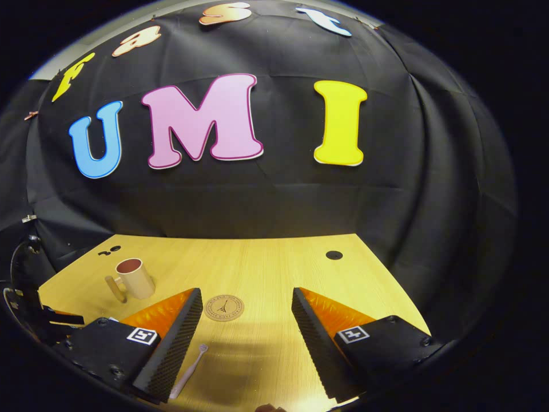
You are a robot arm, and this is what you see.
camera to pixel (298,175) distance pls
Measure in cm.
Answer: 54.4 centimetres.
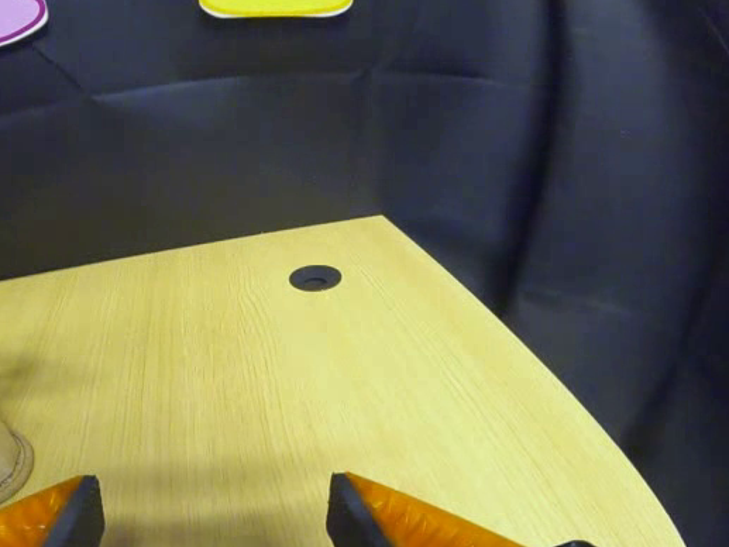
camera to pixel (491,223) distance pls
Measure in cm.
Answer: 63.6 centimetres.
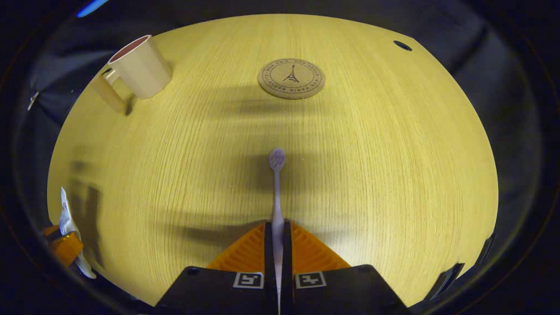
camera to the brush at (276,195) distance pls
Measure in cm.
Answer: 15.7 centimetres.
